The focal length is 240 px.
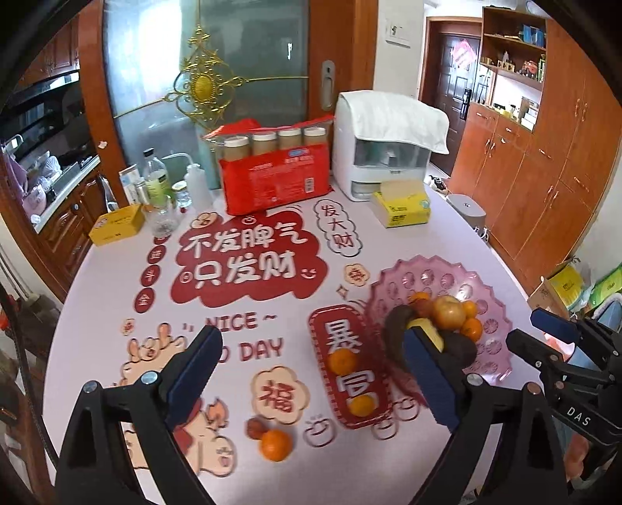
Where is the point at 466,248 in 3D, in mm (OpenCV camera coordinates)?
(406, -38, 521)

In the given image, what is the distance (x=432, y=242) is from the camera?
1.752 ft

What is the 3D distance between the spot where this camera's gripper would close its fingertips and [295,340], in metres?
0.252

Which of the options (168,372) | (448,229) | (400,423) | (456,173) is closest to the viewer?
(168,372)

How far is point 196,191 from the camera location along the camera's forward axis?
57.4cm

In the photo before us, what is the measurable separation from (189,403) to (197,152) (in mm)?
739

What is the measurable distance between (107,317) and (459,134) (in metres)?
3.245

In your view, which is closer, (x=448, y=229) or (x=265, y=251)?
(x=265, y=251)

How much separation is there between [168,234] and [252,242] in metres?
0.238

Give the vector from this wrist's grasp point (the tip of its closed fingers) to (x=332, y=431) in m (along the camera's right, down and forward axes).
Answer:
(0.031, 0.196, 0.137)

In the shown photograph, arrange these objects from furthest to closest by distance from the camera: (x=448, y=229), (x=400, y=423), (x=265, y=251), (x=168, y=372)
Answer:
1. (x=448, y=229)
2. (x=265, y=251)
3. (x=400, y=423)
4. (x=168, y=372)

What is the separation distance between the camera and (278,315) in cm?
39.8

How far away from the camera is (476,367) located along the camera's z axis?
290 mm

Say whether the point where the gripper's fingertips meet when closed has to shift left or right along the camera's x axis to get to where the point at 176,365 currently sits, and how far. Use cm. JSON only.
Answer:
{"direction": "left", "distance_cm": 5.1}

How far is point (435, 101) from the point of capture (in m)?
2.271

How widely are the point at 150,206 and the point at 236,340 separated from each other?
443 mm

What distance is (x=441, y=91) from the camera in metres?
2.098

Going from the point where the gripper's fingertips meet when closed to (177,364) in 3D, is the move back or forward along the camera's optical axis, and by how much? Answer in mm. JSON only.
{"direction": "back", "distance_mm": 54}

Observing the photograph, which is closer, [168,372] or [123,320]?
[168,372]

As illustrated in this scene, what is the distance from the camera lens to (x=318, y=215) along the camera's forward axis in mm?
592

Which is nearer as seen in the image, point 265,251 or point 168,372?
point 168,372

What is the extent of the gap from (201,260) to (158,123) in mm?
462

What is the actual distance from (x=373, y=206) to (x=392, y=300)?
30.5 centimetres

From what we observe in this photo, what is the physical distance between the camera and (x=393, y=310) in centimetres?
34.7

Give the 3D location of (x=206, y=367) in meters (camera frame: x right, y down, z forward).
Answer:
(-0.045, 0.045, 0.090)

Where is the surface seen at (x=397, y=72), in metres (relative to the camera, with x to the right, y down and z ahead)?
(0.267, -0.579, 0.512)

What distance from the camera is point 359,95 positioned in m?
0.448
